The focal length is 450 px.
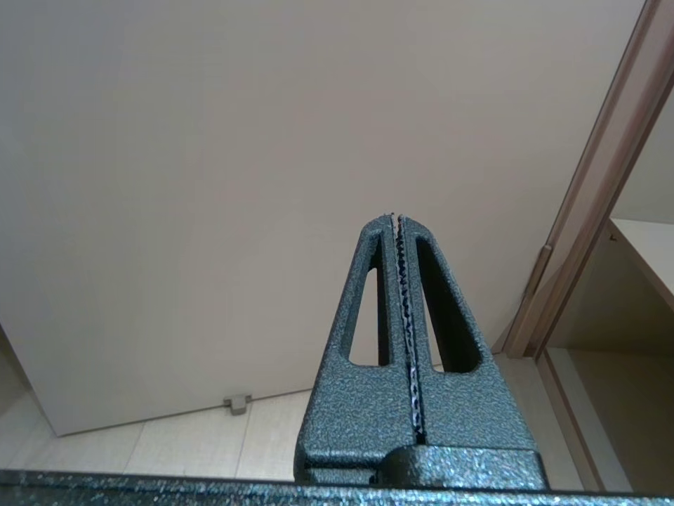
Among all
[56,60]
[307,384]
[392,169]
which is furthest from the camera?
[307,384]

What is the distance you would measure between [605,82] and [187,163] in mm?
606

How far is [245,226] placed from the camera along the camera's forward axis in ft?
2.20

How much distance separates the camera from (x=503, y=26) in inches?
22.44

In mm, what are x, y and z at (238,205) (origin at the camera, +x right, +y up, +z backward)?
(-138, 68, -647)

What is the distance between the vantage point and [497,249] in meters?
0.82

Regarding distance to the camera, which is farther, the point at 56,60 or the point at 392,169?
the point at 392,169

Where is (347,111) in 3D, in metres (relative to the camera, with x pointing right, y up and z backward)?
(0.016, 0.187, -0.599)

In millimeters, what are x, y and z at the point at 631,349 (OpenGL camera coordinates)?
(676, -221, -1005)

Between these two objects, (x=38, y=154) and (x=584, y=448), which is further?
(x=584, y=448)

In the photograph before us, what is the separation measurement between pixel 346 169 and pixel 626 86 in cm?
42.4

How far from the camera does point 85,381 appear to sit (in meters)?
0.77

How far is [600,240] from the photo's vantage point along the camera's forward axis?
81.0 cm

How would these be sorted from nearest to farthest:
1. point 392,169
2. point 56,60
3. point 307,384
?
point 56,60, point 392,169, point 307,384

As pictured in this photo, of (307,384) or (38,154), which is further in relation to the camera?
(307,384)

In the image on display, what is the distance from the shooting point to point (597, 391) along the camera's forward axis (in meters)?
0.92

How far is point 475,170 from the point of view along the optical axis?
0.70m

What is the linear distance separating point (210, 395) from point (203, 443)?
85 millimetres

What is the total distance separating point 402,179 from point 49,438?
0.78m

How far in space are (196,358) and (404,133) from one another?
0.52m

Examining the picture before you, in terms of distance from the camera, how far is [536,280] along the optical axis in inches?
34.89

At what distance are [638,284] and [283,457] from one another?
761 millimetres

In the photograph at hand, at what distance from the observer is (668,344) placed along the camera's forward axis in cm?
98.1
